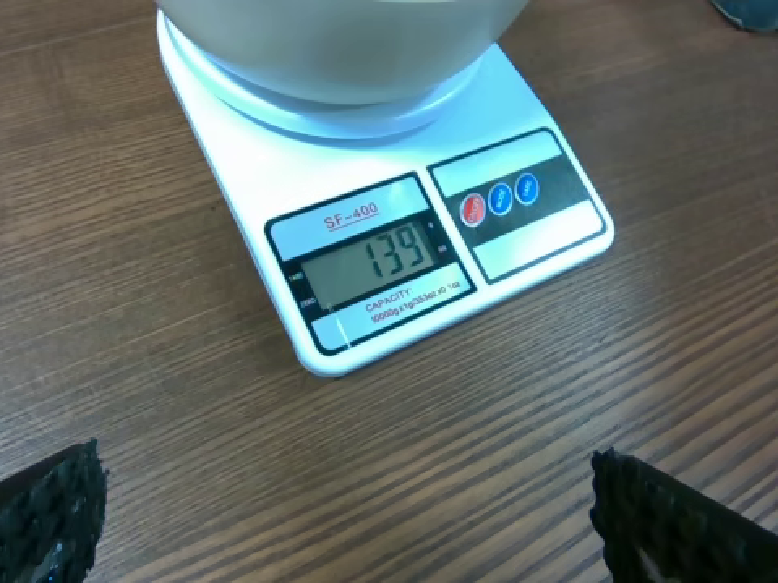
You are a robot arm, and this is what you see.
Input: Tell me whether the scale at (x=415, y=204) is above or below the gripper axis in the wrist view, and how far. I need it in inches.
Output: 0.4 in up
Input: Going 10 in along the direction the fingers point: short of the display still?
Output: no
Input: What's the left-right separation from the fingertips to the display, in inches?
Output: 0.3 in right
